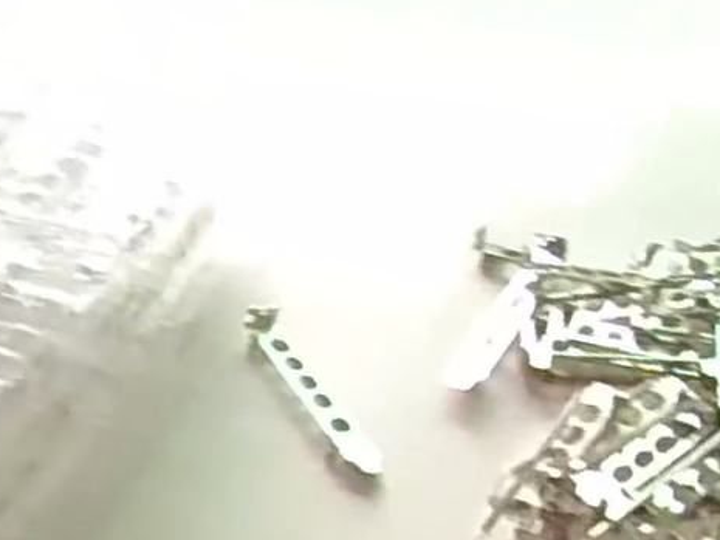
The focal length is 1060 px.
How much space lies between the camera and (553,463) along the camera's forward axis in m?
0.49

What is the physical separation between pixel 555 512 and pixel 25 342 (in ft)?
0.77

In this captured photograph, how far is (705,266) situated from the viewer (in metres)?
0.58

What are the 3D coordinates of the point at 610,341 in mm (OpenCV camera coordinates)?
(134, 38, 554)

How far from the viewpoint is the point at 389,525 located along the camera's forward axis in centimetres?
49.0

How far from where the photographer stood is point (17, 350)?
441mm

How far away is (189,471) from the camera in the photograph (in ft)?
1.68

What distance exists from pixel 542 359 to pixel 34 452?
24.1 centimetres

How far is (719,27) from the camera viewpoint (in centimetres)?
95.6

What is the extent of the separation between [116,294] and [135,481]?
9.3 centimetres

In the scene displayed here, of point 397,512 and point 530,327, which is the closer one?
point 397,512

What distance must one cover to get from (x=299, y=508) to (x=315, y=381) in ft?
0.25

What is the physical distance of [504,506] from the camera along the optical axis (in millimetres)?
487

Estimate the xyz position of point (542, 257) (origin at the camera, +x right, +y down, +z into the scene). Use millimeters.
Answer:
(104, -7, 597)

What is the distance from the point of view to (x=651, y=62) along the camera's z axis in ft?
3.23

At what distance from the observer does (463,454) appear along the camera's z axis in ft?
1.68

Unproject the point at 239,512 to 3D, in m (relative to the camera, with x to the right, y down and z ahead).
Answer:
(-0.056, 0.113, 0.498)

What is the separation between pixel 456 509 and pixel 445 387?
0.07 m

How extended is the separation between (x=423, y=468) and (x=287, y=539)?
0.07 meters
